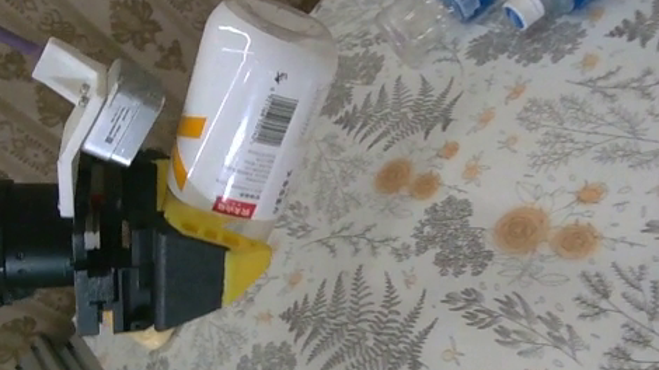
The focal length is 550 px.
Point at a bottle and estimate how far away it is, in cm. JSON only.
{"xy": [265, 58], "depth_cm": 24.7}
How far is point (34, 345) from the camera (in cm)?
71.5
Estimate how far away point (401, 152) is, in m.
0.519
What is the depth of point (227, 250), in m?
0.292
